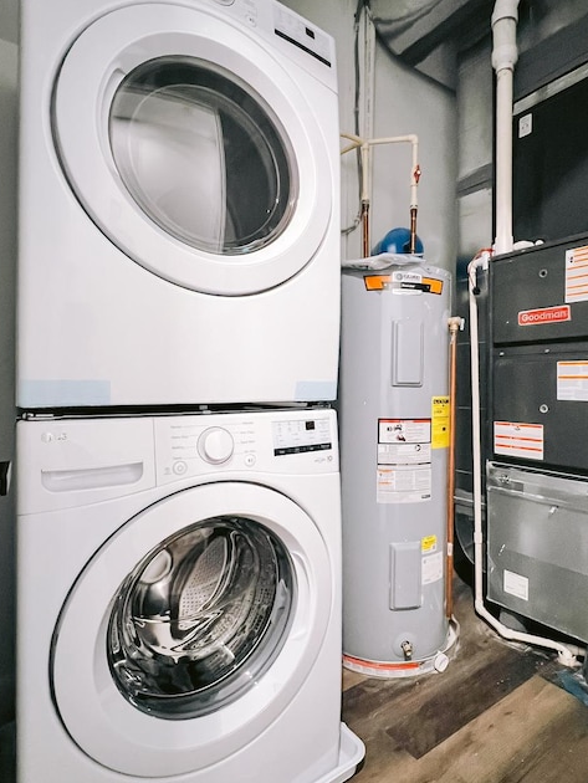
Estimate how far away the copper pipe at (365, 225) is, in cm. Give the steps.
Endpoints: (365, 199), (365, 258)
True size ≈ 23.3 cm
Size in the image = 258 - 199 = 59 px
Focal length ≈ 430 px
Depth = focal length · true size / size in the image = 430 · 23.3 / 59 = 169.8 cm
